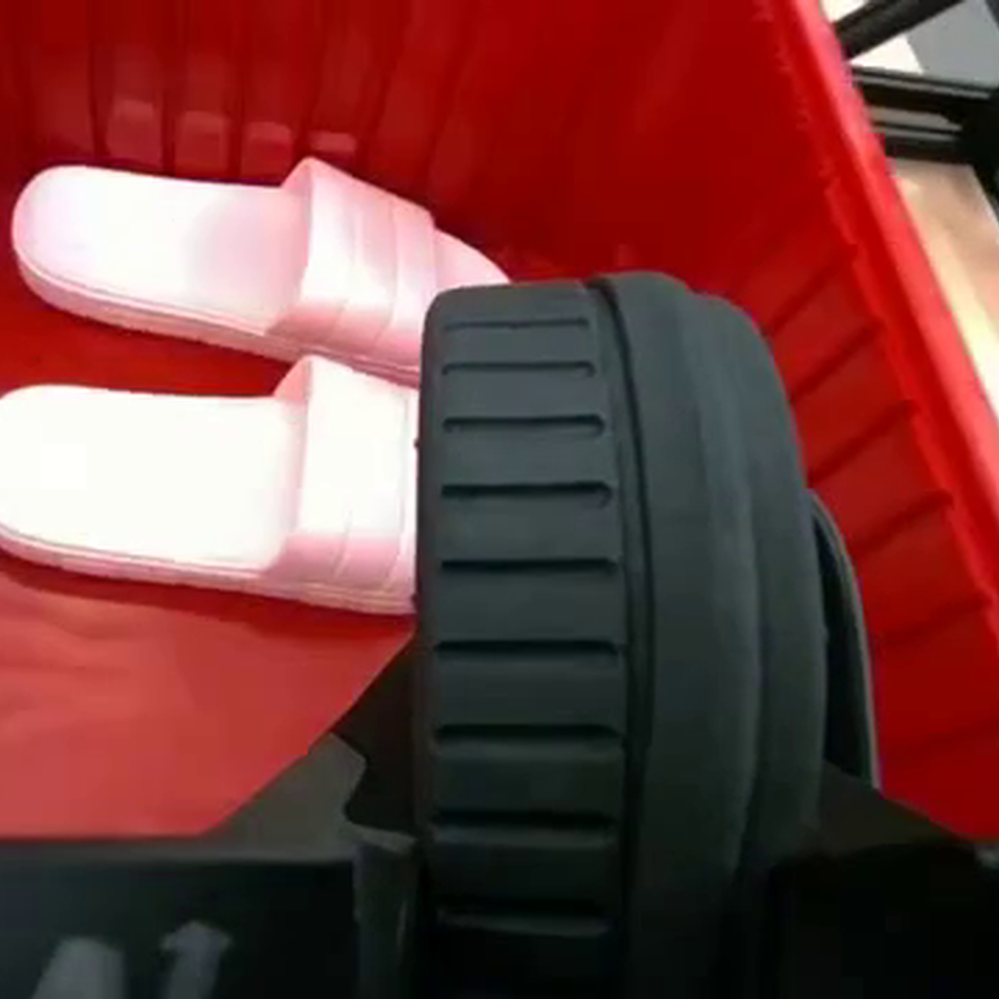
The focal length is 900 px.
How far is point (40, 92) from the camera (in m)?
0.413
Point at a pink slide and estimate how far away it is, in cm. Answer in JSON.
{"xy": [303, 267], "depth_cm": 41.8}
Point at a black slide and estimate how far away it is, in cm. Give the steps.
Pixel: (617, 550)
Edge pixels: (419, 632), (821, 638)
Apparent span = √((821 − 419)² + (638 − 632)²) = 402 px
Actual span ≈ 2.8 cm
Distance = focal length × actual span ÷ apparent span = 900 × 2.8 ÷ 402 = 6.3 cm
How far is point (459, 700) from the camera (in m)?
0.062
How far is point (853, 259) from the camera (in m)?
0.312
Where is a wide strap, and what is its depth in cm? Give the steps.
Pixel: (351, 536)
Edge pixels: (344, 585), (348, 369)
Apparent span = √((348 − 344)² + (585 − 369)²) = 216 px
Actual span ≈ 9.3 cm
Distance = focal length × actual span ÷ apparent span = 900 × 9.3 ÷ 216 = 38.8 cm
